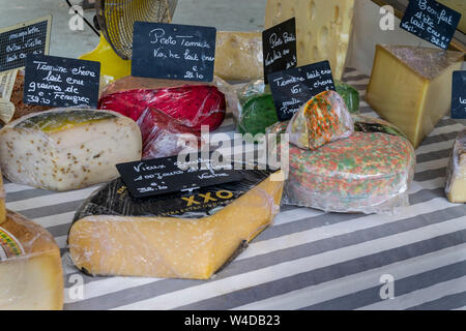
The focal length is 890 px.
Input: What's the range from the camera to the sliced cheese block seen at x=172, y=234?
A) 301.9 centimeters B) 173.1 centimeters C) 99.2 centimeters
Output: C
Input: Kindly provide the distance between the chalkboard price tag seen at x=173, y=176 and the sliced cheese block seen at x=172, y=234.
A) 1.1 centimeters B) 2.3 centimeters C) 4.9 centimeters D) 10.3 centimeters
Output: D
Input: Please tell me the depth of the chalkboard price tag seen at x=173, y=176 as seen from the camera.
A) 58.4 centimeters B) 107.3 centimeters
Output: B
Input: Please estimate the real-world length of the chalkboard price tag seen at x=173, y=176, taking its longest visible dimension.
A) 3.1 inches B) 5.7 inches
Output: B
